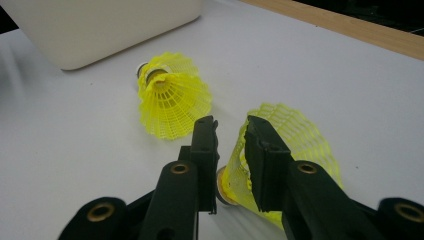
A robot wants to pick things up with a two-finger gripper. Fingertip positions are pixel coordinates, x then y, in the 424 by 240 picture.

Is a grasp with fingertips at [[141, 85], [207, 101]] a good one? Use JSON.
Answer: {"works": false, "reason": "slips"}

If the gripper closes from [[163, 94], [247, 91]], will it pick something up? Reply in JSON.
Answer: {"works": false, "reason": "finger_hits_object"}

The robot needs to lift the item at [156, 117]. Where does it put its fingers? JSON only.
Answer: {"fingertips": [[131, 105], [213, 82]]}

